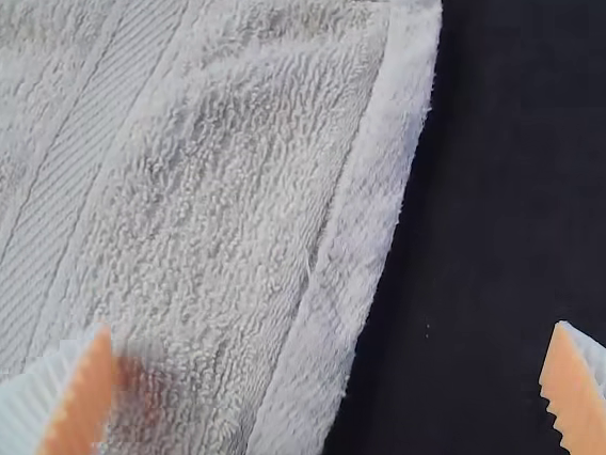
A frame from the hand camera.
Question: Locate the towel and estimate the distance from the camera (mm).
Answer: (x=221, y=173), 132mm

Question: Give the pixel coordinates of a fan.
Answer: not visible

